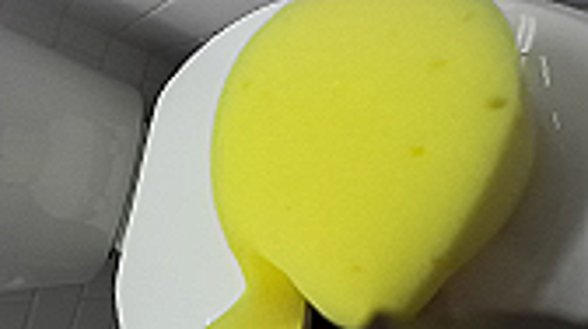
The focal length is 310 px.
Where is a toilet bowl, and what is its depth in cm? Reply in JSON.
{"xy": [71, 110], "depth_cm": 42.6}
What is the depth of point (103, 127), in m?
0.45
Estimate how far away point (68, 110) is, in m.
0.42
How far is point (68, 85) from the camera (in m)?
0.43
